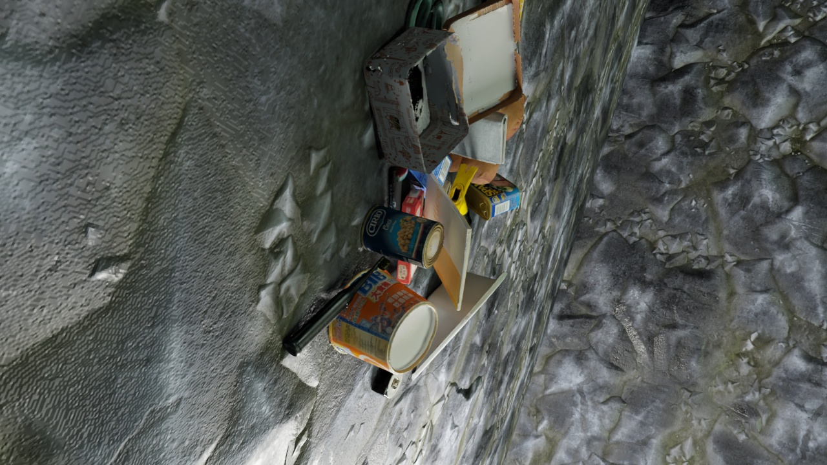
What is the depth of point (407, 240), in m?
0.885
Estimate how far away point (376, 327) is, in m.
0.868
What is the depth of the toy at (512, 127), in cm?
113.9
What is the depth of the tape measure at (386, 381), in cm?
114.2
